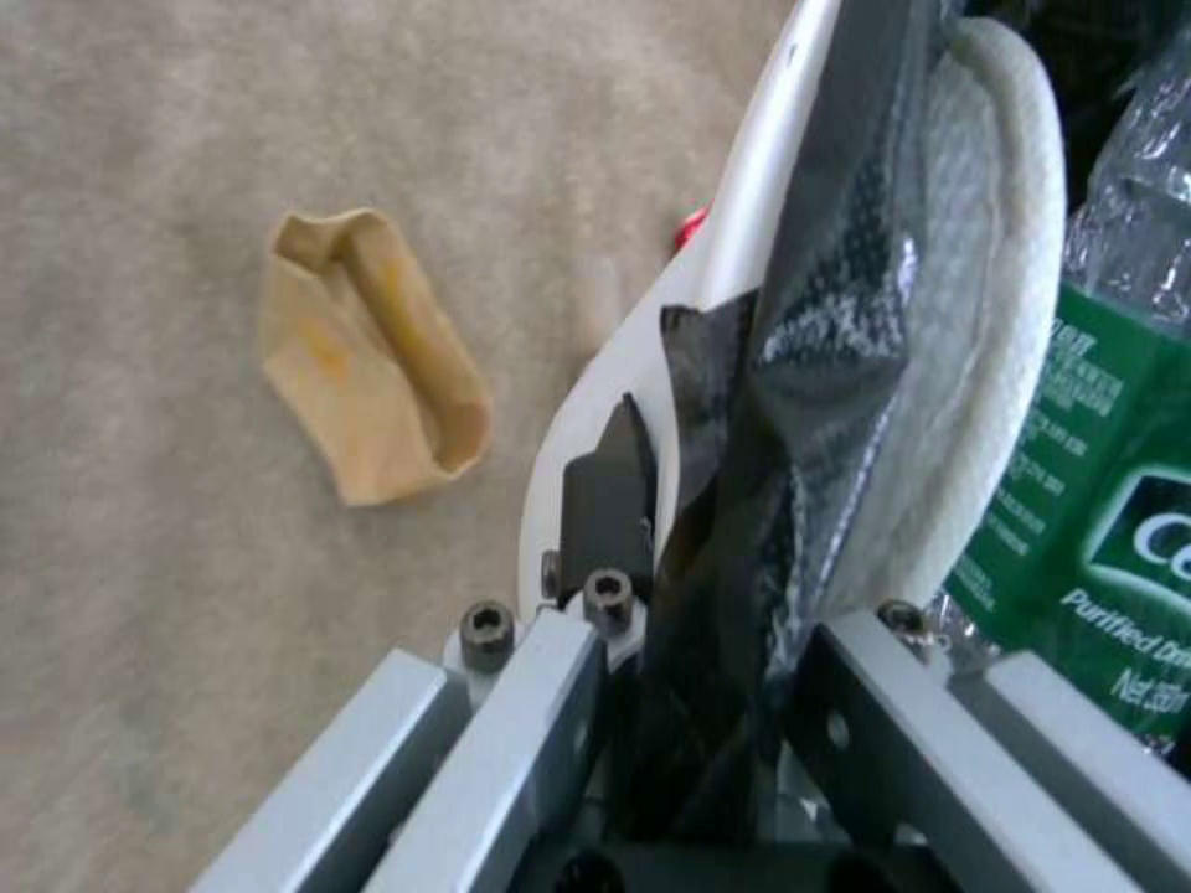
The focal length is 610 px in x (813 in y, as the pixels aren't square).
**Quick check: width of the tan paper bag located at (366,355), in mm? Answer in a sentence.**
The tan paper bag located at (366,355) measures 130 mm across.

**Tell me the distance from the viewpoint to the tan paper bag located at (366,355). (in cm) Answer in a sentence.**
The tan paper bag located at (366,355) lies at roughly 44 cm from the camera.

